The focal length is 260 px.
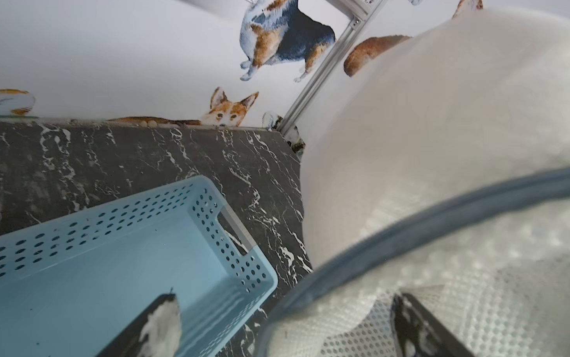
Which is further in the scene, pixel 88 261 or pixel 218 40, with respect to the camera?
pixel 218 40

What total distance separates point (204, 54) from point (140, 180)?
10.68 inches

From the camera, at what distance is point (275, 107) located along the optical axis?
2.698 feet

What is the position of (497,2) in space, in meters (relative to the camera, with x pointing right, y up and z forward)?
(0.450, 0.348, 0.526)

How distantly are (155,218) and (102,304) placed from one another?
128 millimetres

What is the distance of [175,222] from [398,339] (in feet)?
1.41

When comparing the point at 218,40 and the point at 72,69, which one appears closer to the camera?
the point at 72,69

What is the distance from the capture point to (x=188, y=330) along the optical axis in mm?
376

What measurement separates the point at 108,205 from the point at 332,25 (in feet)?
2.13

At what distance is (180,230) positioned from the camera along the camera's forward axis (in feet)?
1.50

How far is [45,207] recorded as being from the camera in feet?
1.19

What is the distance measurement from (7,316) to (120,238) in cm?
12.8

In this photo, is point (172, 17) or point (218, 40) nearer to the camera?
point (172, 17)

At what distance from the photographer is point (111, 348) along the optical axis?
73 mm

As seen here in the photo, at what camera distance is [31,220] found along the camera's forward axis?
347mm

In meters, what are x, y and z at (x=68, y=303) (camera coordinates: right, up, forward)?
(-0.251, -0.135, 0.317)

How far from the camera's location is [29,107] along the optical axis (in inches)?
16.96

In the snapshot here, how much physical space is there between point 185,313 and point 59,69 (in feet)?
1.34

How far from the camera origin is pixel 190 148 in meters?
0.59

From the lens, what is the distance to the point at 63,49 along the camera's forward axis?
396mm

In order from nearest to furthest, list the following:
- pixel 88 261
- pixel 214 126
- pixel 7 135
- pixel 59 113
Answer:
pixel 88 261, pixel 7 135, pixel 59 113, pixel 214 126

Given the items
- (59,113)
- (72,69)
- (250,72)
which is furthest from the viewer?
(250,72)

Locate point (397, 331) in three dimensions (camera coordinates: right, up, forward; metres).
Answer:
(0.040, -0.050, 0.096)
